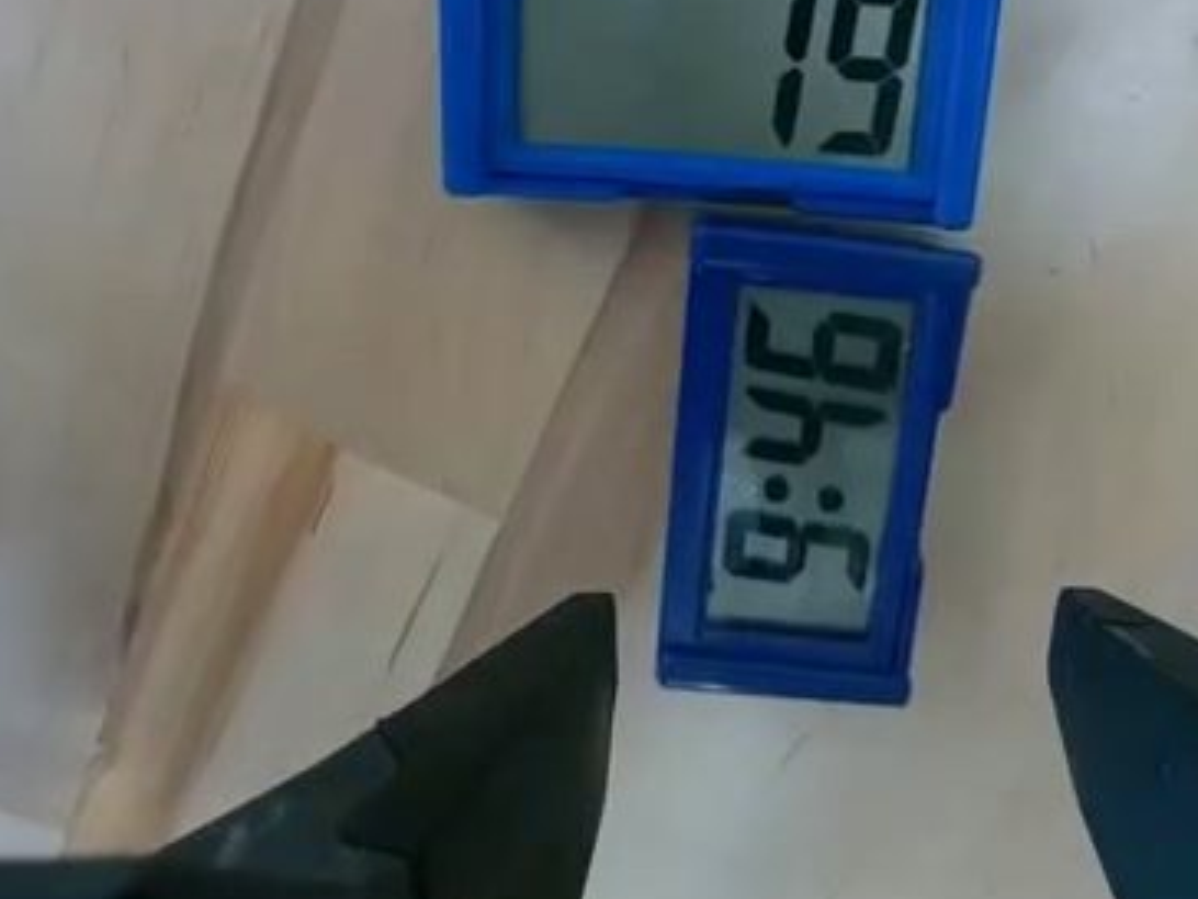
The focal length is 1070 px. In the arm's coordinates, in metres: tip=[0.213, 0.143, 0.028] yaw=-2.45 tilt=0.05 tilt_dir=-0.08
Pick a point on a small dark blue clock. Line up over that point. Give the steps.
Small dark blue clock: at (824, 321)
Going straight down, the gripper lands at: (830, 521)
Gap right in the image ~ -0.001 m
Gap up in the image ~ 0.027 m
Image right, in the arm's axes = (cos(yaw), sin(yaw)) = (cos(-2.45), sin(-2.45)) = (-0.770, -0.638)
Image up, in the arm's axes = (-sin(yaw), cos(yaw)) = (0.638, -0.770)
Move = gap right * image right + gap up * image up = -0.001 * (-0.770, -0.638) + 0.027 * (0.638, -0.770) = (0.018, -0.020) m
Target = tip + move = (0.213, 0.143) + (0.018, -0.020) = (0.231, 0.123) m
Length of the move = sqrt(0.018**2 + (-0.020)**2) = 0.027 m
Lined up before the move (within 0.02 m)? 0.027 >= 0.02, so no
